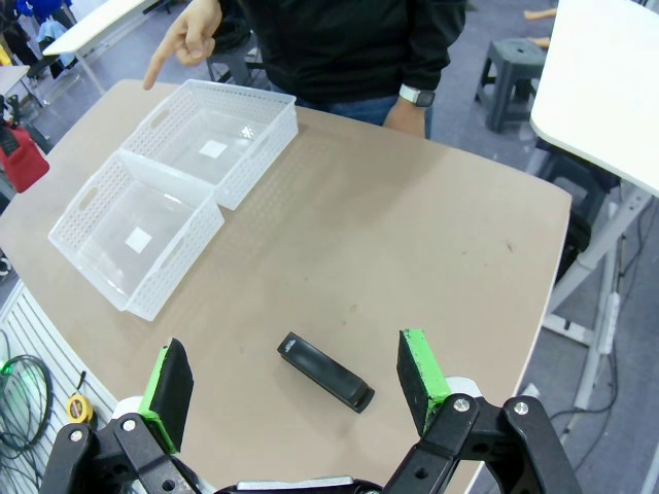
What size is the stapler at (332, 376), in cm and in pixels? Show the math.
Actual span: about 11.9 cm
Opposite edges: (283, 340), (368, 402)
Span in pixels = sqrt((368 - 283)^2 + (402 - 340)^2) = 105 px
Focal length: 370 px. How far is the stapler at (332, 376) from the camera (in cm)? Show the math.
Distance = focal length * actual span / span in pixels = 370 * 11.9 / 105 = 41.9 cm
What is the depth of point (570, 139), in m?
0.537
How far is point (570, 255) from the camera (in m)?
1.244
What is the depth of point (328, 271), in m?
0.493
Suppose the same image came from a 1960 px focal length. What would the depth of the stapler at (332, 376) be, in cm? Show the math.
Distance = focal length * actual span / span in pixels = 1960 * 11.9 / 105 = 222.1 cm
